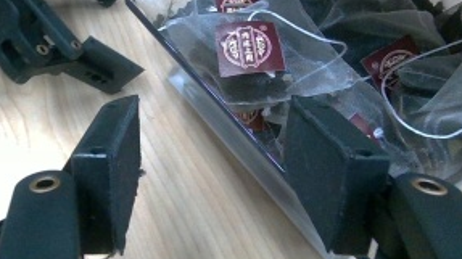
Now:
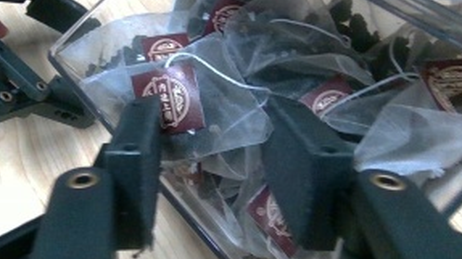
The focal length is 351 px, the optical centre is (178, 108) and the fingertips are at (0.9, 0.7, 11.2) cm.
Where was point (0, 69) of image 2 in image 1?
[38, 24]
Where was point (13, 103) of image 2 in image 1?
[49, 57]
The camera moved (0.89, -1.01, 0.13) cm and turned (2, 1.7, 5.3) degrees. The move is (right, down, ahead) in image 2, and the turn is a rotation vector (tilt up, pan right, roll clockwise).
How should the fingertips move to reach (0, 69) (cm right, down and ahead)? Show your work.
Same point in image 1: (38, 24)
Lens distortion: small
Without the rotation = (38, 24) rotated by (-2, -1.7, -5.3) degrees = (20, 50)
Shift in x = 20 - 0 = 20 px
Pixels from centre = 20 - 178 = -158 px
Depth = (focal length * move right - pixels from centre * move ahead) / shift = (351 * 0.89 - (-158) * 0.13) / 20 = (312.39 - (-20.54)) / 20 = 332.93 / 20 = 16.6 cm
Right of the camera = (x - centre x) * depth / focal length = (0 - 178) * 16.6 / 351 = -8.4 cm
Down from the camera = (y - centre y) * depth / focal length = (69 - 108) * 16.6 / 351 = -1.8 cm
From the fingertips = (right, down, depth) - fingertips = (-8.4, -1.8, 16.6) - (0.9, 0.7, 11.2) = (-9.3, -2.5, 5.4) cm
Would closing now pinch that exact spot? no
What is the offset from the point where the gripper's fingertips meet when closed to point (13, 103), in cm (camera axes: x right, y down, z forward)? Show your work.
Same point in image 1: (49, 57)
Lens distortion: small
Without the rotation = (49, 57) rotated by (-2, -1.7, -5.3) degrees = (34, 82)
Shift in x = 34 - 13 = 21 px
Pixels from centre = 34 - 178 = -144 px
Depth = (focal length * move right - pixels from centre * move ahead) / shift = (351 * 0.89 - (-144) * 0.13) / 21 = (312.39 - (-18.72)) / 21 = 331.11 / 21 = 15.8 cm
Right of the camera = (x - centre x) * depth / focal length = (13 - 178) * 15.8 / 351 = -7.4 cm
Down from the camera = (y - centre y) * depth / focal length = (103 - 108) * 15.8 / 351 = -0.2 cm
From the fingertips = (right, down, depth) - fingertips = (-7.4, -0.2, 15.8) - (0.9, 0.7, 11.2) = (-8.3, -0.9, 4.6) cm
Would closing now pinch that exact spot? no
